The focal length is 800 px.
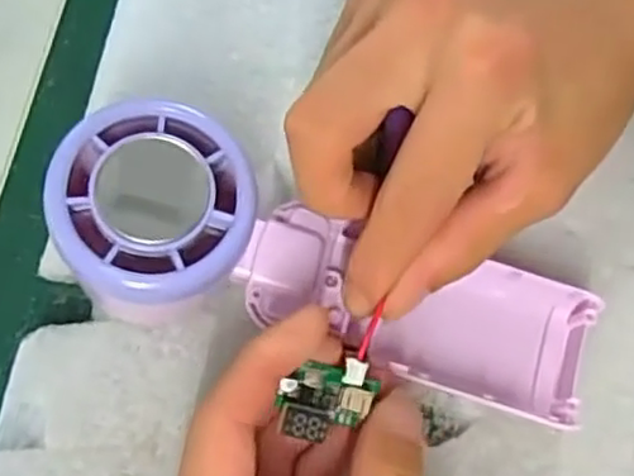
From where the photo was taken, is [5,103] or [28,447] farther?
[5,103]

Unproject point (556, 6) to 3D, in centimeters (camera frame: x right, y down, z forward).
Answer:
(6.5, -6.3, 22.1)

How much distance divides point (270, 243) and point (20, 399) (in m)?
0.095

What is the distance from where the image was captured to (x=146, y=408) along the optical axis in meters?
0.248

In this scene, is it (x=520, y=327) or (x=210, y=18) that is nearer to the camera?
(x=520, y=327)

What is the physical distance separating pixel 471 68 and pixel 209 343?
0.122 metres

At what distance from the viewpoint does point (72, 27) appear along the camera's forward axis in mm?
298

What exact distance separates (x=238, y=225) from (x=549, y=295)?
10.6cm

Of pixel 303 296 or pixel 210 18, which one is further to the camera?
pixel 210 18

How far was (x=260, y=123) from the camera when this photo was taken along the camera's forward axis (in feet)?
0.917

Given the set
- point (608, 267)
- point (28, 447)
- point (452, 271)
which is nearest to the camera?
point (452, 271)

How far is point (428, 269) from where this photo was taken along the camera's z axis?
0.705ft

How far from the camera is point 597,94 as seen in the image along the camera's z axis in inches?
8.43

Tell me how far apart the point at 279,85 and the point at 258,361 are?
0.115m

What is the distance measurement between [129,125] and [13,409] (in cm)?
10.1

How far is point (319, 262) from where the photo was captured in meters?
0.237

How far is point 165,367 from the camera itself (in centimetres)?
25.2

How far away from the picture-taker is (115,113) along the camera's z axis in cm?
21.7

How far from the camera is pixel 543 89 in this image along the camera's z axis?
0.651ft

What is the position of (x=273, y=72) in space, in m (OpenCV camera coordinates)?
(-0.015, -0.058, 0.282)

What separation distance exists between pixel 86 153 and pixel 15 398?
0.291 ft

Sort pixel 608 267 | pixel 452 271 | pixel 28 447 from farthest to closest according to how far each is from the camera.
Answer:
pixel 608 267 → pixel 28 447 → pixel 452 271

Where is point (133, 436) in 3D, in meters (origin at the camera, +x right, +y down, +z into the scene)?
(-0.057, 0.061, 0.246)
